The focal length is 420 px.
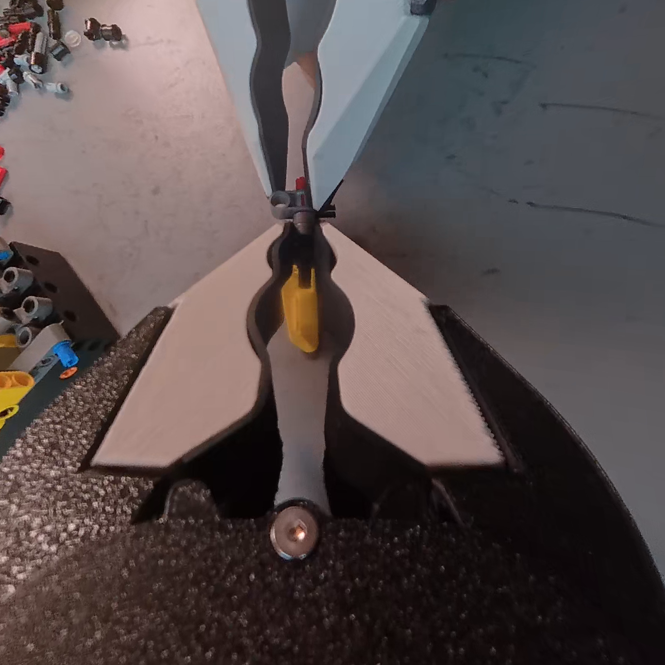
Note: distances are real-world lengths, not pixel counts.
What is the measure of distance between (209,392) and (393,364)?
1.39 inches

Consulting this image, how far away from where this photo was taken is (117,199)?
0.586 ft

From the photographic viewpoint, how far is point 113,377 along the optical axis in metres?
0.08

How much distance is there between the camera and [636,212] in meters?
0.14

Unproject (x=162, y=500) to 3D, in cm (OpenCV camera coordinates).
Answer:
(-2.5, 2.3, 6.4)

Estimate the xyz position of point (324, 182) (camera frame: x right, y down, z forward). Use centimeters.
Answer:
(-0.3, -4.9, 12.6)

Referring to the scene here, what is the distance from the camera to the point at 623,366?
13.7 cm

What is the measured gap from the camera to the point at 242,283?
0.10m

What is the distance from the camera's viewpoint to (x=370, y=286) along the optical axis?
10.3 centimetres

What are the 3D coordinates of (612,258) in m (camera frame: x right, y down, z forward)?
(0.089, -0.026, 0.137)

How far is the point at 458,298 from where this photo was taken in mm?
147

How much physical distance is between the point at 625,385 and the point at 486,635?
0.11 meters

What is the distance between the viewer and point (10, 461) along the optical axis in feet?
0.21

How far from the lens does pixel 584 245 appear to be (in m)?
0.14

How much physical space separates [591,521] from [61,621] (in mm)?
67

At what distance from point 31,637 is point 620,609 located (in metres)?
0.07

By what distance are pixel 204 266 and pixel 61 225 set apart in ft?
0.27
